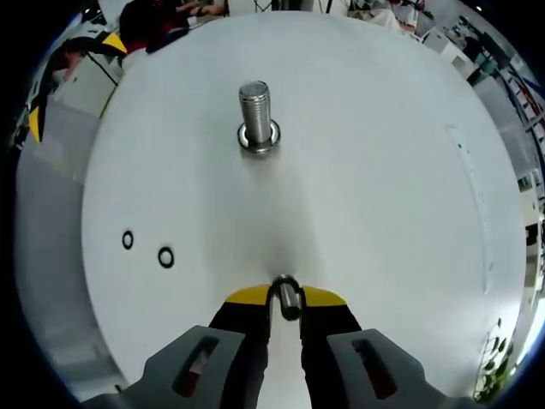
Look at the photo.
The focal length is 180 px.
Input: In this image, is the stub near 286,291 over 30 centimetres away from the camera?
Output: no
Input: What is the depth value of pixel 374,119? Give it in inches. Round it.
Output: The depth is 7 inches.
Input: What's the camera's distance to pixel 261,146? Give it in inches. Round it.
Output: About 5 inches from the camera.
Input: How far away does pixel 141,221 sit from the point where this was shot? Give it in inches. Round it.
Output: 6 inches from the camera.
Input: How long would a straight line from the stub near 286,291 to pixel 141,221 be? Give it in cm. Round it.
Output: I get 15 centimetres.
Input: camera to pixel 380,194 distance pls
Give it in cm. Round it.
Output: Roughly 15 centimetres from the viewpoint.
